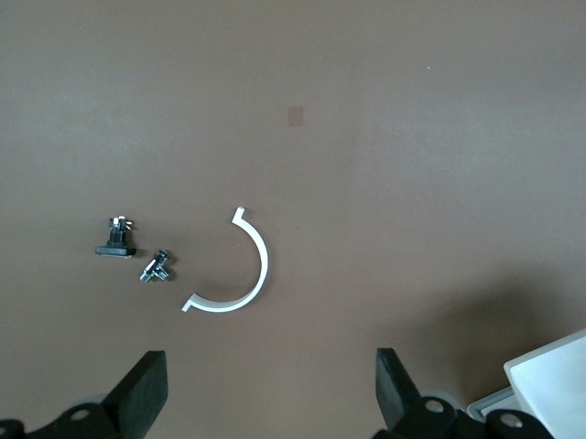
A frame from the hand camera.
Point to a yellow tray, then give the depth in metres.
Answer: Not visible.
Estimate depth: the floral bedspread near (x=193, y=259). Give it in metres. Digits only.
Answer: Not visible.
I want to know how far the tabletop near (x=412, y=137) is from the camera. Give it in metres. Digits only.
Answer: 0.551
